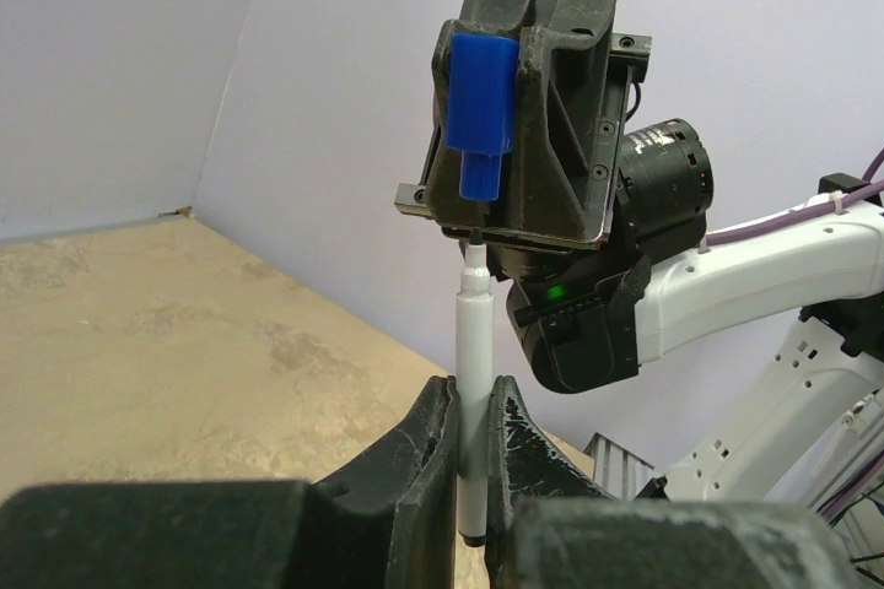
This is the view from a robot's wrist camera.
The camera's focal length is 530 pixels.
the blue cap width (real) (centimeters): 1.4
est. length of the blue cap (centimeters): 3.2
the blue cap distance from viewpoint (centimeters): 10.8
